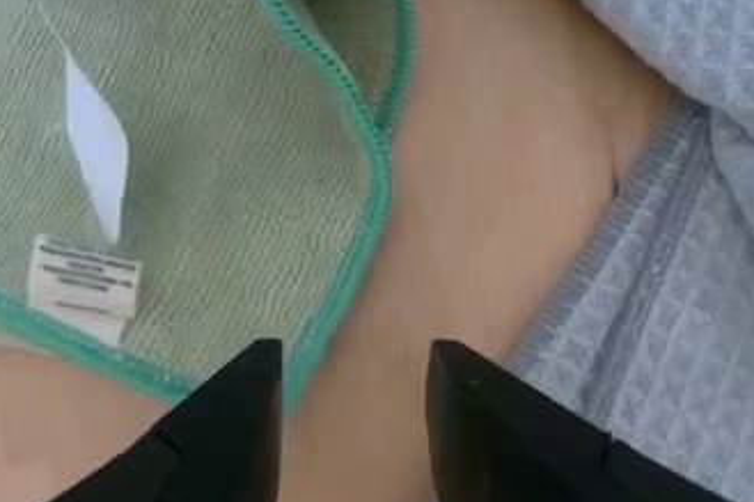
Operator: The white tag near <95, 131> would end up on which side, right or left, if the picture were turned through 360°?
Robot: left
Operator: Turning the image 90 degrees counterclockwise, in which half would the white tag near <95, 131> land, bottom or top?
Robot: bottom
